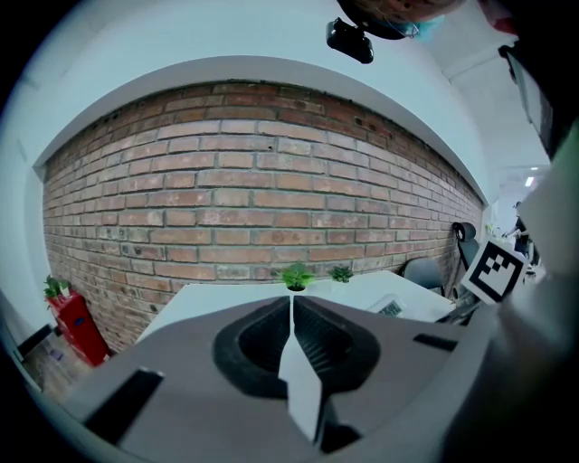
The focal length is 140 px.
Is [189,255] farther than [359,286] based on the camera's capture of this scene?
No

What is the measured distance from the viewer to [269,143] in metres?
0.38

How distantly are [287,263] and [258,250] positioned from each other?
0.10m

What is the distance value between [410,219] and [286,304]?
28.91 inches

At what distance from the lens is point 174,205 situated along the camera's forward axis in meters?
0.34

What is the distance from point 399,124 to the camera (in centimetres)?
42.9

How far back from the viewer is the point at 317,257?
1.471ft

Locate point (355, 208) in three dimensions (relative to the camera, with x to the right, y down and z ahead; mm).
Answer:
(235, -79, 456)

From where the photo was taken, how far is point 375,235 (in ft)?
1.61

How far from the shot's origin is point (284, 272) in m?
0.34

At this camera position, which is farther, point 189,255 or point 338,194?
point 338,194

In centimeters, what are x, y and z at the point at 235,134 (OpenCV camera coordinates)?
(-16.4, -29.6, 35.3)

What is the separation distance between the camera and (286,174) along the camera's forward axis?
0.40 m

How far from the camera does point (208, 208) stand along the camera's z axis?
366 mm

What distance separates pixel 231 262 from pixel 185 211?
0.21 metres

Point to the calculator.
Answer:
(390, 308)

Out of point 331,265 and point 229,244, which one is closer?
point 229,244

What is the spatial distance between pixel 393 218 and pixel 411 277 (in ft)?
0.98
